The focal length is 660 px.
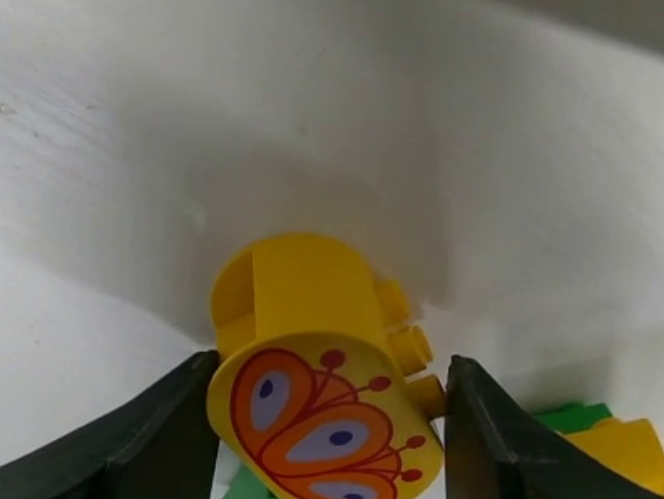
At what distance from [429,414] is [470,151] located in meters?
0.054

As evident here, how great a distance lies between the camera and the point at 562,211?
14.7 centimetres

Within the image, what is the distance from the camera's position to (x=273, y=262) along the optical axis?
0.440 feet

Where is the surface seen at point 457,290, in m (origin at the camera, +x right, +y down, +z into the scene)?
(0.030, 0.010, 0.156)

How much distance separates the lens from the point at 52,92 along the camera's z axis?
0.388ft

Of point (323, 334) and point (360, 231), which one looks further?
point (360, 231)

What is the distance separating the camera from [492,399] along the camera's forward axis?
0.363 ft

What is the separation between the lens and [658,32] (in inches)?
4.97

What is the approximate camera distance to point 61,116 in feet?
0.396

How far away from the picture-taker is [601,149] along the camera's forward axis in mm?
139

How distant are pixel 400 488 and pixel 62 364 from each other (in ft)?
0.271

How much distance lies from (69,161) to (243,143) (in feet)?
0.107

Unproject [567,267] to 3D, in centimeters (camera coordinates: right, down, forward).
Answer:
(5.7, 0.4, 15.6)

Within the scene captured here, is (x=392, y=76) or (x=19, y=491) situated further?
(x=392, y=76)

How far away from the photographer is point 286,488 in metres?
0.134

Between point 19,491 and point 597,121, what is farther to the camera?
point 597,121

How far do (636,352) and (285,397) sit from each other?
108 millimetres

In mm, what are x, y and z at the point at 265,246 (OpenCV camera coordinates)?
(-14, 0, 139)

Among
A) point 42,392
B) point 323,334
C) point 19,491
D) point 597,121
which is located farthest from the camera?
point 42,392

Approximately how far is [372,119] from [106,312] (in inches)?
2.82

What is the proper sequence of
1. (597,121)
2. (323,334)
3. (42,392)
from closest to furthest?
(323,334) < (597,121) < (42,392)

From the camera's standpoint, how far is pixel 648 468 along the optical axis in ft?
0.496

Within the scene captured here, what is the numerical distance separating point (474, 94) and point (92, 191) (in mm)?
76
